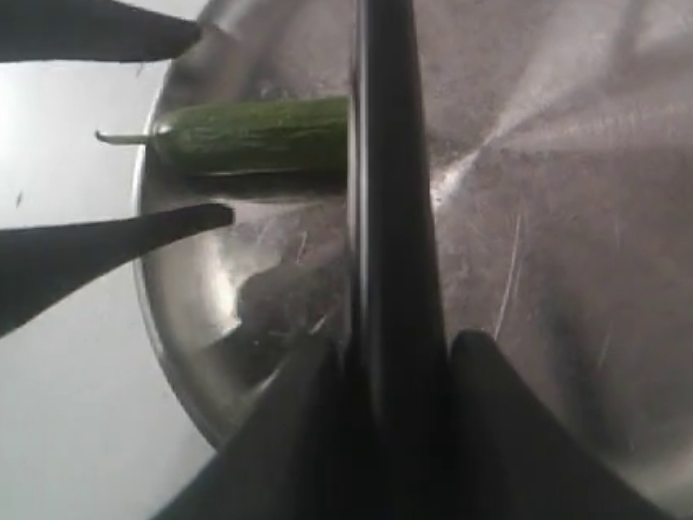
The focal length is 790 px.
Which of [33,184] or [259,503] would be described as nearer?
[259,503]

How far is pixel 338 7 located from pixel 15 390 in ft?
0.620

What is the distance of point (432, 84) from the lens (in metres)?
0.285

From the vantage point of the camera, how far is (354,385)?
0.355ft

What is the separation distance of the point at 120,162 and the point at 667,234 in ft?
0.693

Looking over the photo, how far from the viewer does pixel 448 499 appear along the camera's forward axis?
0.268 feet

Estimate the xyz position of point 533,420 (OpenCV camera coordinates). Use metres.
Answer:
(0.021, 0.018, 0.091)

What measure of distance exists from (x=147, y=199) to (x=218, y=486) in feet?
0.785

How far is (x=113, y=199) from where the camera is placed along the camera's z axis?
32.1 centimetres

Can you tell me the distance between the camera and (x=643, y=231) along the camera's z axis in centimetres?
24.2

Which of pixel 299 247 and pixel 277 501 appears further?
pixel 299 247

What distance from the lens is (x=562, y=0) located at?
11.04 inches

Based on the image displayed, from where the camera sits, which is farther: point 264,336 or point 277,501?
point 264,336

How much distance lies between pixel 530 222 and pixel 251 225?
0.101m

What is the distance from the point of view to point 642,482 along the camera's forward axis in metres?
0.221

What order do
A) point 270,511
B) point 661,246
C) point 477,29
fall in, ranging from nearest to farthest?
point 270,511
point 661,246
point 477,29

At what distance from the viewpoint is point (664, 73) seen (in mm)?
258

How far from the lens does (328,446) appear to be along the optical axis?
0.096m

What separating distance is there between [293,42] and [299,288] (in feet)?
0.336

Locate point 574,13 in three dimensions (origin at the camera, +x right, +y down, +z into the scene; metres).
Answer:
(0.081, -0.088, 0.277)

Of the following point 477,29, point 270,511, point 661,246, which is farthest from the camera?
point 477,29

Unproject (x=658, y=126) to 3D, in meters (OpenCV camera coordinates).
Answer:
(0.100, -0.043, 0.252)

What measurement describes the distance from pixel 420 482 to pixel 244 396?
18.6 cm
